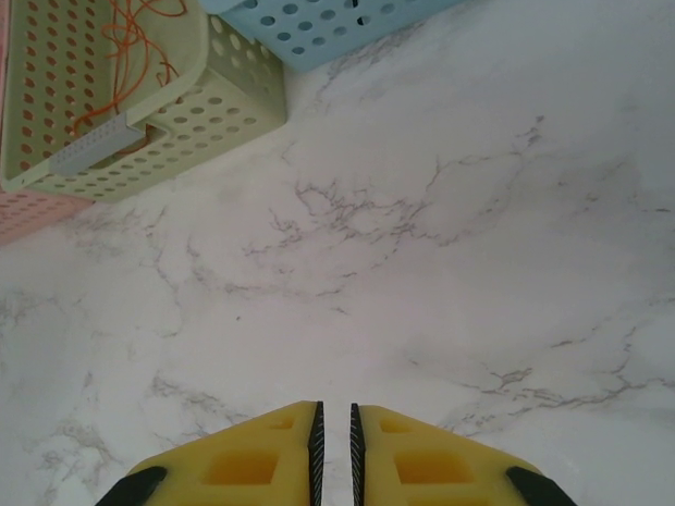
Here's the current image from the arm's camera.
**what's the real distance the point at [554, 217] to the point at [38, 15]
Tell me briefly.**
Between the point at [554, 217] and the point at [38, 15], the distance is 17.0 inches.

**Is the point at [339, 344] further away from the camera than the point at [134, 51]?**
No.

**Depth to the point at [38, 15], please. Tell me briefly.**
Along the camera's viewing axis, the point at [38, 15] is 14.3 inches out.

